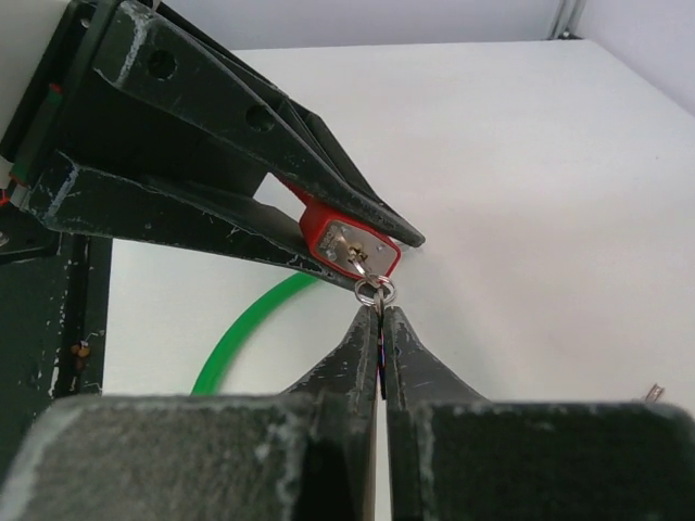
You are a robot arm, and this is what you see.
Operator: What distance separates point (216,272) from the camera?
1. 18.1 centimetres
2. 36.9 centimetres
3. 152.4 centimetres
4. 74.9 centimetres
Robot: 2.
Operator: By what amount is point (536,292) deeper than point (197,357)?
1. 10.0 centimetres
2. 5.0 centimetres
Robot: 2.
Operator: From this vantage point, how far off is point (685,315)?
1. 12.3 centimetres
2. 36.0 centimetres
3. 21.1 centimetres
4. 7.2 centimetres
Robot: 2.
